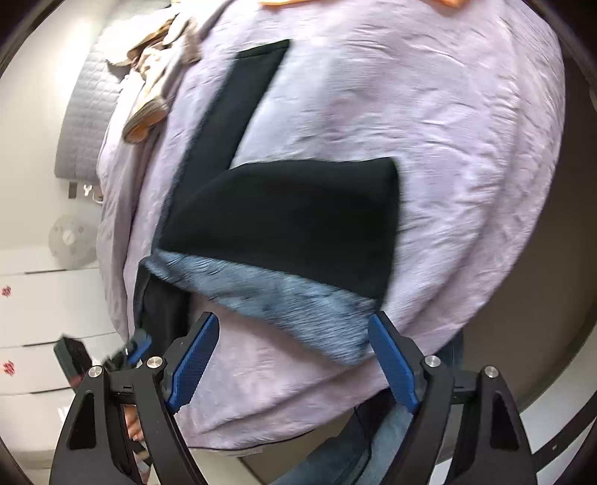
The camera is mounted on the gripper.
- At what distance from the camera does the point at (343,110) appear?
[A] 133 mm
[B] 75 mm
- [A]
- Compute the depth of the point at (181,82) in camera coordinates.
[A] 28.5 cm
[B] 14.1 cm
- [A]
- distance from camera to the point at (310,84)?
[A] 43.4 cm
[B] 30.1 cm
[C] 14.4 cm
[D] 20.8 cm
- [C]
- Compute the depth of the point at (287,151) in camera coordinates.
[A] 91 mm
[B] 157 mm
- [B]
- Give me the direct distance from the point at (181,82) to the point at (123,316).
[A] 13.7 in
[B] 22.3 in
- [B]
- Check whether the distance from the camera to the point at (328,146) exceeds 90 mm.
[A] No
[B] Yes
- [B]
